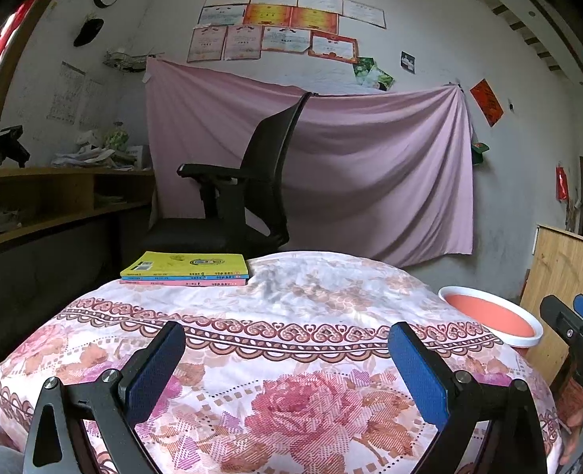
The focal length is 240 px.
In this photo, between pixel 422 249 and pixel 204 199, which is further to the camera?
pixel 422 249

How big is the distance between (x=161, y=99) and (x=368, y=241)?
1.28m

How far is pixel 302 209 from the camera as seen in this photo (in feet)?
3.79

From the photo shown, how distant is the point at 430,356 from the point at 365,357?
0.13 meters

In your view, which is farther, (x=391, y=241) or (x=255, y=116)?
(x=391, y=241)

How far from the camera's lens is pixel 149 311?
0.23 m

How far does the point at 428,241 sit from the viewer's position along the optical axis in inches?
49.56

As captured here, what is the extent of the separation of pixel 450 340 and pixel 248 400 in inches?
8.73

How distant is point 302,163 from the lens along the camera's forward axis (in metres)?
1.12

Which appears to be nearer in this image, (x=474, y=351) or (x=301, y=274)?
(x=474, y=351)

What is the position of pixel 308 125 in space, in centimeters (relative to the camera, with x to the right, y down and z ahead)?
(8.5, -53.2, 107.3)

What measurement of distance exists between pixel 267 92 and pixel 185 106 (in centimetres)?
39.8

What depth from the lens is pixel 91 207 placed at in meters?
0.57

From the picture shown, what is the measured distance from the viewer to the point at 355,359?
7.32 inches

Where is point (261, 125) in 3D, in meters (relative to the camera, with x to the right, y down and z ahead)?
(-0.126, -0.483, 0.972)

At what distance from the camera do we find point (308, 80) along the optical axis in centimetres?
109.4

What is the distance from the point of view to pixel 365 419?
12.1 centimetres

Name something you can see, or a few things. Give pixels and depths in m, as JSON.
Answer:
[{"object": "floral pink cloth", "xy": [291, 415], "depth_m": 0.128}, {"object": "table", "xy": [322, 304], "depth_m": 0.297}]
